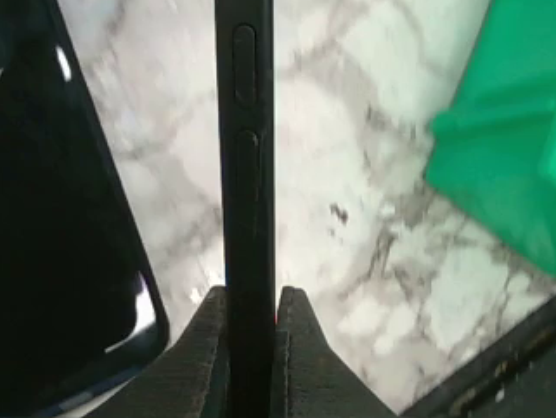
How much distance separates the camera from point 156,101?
0.250 metres.

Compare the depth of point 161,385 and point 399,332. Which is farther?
Point 399,332.

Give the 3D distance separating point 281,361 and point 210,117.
0.174 metres.

